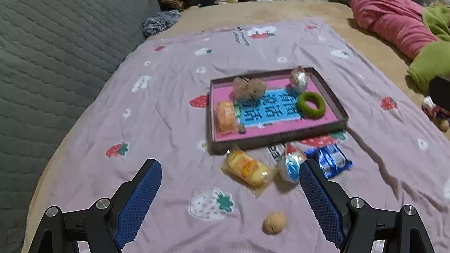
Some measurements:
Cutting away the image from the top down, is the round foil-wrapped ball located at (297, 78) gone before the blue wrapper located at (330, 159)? yes
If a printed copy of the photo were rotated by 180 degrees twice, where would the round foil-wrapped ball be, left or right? right
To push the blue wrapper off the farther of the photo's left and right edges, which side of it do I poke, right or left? right
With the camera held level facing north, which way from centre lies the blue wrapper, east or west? east
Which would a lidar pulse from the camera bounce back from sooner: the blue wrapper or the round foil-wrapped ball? the blue wrapper
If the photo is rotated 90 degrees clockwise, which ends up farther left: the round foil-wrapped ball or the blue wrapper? the blue wrapper
